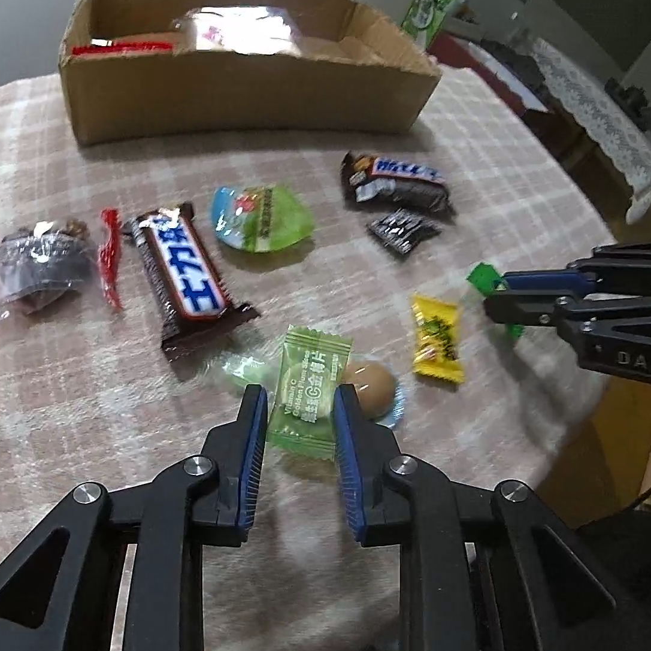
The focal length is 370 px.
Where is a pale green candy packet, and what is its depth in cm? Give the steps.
Location: (312, 357)
Edge pixels: (299, 453), (319, 331)
Apparent span = √((319 − 299)² + (453 − 331)²) = 124 px
Actual span ≈ 4.5 cm
Depth = focal length × actual span / apparent span = 370 × 4.5 / 124 = 13.4 cm
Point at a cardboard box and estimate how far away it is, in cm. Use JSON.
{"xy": [359, 73], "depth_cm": 19.8}
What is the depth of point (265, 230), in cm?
17.2
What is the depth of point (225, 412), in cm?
14.3
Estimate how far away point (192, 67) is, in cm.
16.2
